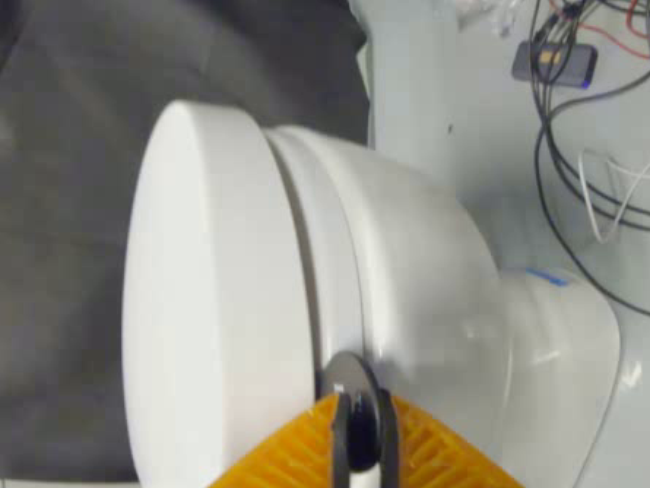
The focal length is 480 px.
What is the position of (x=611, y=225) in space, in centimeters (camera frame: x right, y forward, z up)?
(29.9, 43.8, 1.8)

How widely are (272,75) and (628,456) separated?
0.869 m

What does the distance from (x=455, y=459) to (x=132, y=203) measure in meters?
0.675

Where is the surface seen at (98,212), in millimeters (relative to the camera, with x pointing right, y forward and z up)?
(-337, 653, 48)

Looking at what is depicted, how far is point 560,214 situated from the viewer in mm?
498

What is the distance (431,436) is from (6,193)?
0.682 metres

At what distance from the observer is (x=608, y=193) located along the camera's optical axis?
1.456 feet

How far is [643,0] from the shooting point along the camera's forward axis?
38.4 cm

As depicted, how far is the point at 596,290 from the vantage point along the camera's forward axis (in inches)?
16.83

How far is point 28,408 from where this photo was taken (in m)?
0.540

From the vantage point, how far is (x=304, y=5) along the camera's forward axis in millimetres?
910

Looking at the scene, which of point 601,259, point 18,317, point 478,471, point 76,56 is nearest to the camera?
point 478,471

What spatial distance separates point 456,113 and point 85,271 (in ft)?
1.987

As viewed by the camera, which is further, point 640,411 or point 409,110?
point 409,110

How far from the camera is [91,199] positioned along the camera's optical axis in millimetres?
648

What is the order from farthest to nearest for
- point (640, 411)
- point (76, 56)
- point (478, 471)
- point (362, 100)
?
point (362, 100) → point (76, 56) → point (640, 411) → point (478, 471)

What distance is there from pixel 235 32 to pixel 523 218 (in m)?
0.638

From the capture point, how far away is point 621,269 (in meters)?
0.423

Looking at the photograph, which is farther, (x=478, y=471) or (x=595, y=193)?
(x=595, y=193)

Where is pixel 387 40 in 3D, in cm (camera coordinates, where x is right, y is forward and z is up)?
(11.6, 85.4, 45.8)

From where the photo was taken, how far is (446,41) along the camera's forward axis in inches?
27.64

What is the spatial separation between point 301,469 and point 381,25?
97.1cm

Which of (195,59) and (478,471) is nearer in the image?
(478,471)
